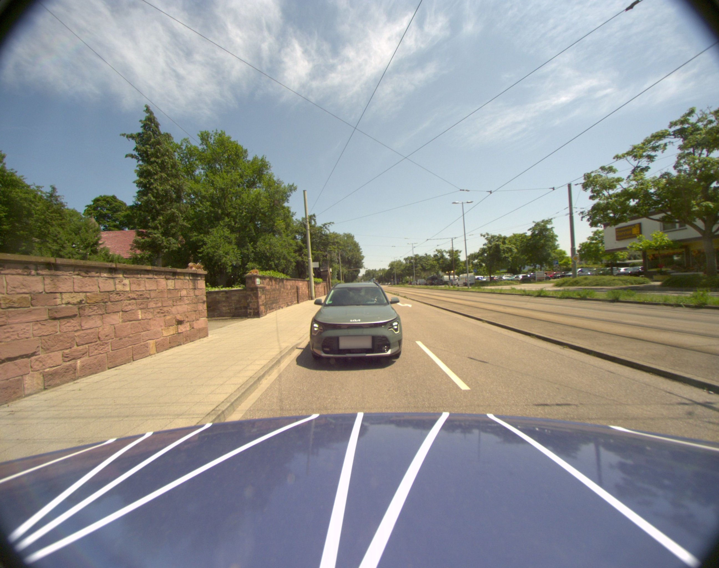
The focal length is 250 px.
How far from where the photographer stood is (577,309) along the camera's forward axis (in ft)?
35.4

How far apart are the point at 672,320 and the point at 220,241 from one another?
91.0ft

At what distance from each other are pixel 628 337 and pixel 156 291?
11.2 meters

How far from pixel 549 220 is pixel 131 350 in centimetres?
4919

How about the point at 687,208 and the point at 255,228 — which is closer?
the point at 687,208

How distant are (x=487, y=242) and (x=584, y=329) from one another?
41.6 meters

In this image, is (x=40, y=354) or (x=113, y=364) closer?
(x=40, y=354)

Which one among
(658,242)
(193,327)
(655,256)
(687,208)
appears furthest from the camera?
(655,256)

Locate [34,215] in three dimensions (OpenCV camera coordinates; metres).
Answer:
(-32.35, -7.09, 25.03)

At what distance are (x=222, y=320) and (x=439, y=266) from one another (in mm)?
58067

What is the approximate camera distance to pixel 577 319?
8752 millimetres

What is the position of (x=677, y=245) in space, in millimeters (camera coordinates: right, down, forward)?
(26965, -3491, 21503)

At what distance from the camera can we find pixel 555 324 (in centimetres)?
812

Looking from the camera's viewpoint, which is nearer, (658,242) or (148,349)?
(148,349)

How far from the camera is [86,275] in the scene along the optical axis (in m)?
4.28

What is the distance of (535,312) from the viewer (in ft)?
35.7

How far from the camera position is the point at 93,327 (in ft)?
14.4

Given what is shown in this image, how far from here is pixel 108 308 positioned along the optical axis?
15.2 ft

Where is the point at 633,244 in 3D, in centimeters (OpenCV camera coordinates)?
(2495, -388, 2314)

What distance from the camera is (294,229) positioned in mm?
38596

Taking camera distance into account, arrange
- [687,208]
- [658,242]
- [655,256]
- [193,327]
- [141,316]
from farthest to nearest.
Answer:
[655,256], [658,242], [687,208], [193,327], [141,316]

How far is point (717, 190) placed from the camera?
1612 cm

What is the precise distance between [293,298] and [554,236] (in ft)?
130
